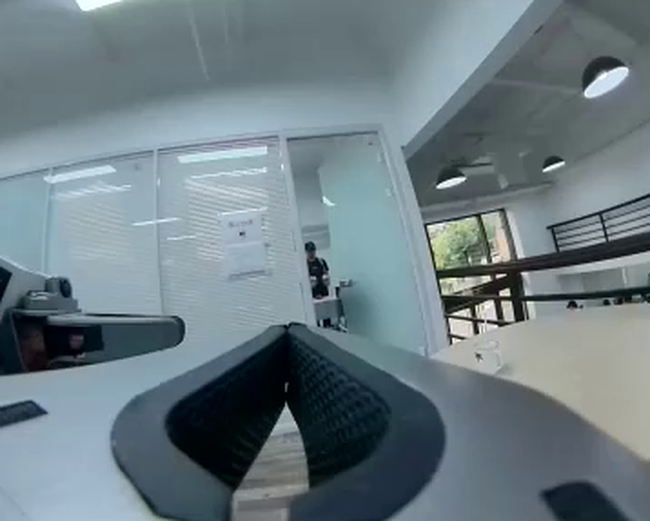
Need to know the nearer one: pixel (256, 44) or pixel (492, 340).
Pixel (492, 340).
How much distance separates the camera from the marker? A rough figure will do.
Not visible.
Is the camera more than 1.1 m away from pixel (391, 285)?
Yes.
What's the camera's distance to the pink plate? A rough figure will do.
Not found.
